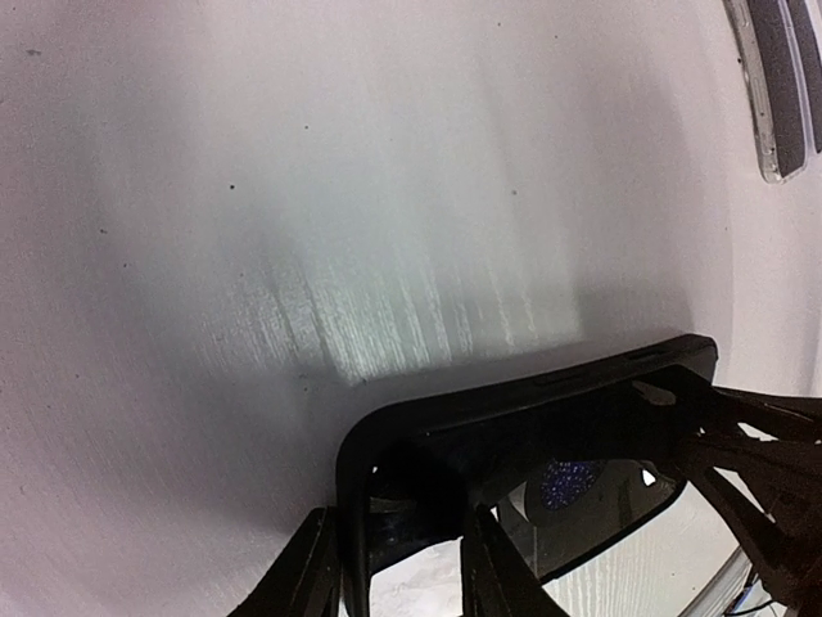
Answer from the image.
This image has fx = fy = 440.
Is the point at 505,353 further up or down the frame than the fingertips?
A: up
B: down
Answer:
A
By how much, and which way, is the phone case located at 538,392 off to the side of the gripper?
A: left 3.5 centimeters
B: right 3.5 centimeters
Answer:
B
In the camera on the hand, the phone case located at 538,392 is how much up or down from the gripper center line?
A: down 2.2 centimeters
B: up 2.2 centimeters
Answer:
B
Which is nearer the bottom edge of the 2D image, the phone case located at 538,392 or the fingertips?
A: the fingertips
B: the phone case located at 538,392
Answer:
A
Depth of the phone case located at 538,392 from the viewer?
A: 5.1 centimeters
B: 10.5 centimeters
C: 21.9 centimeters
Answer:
B
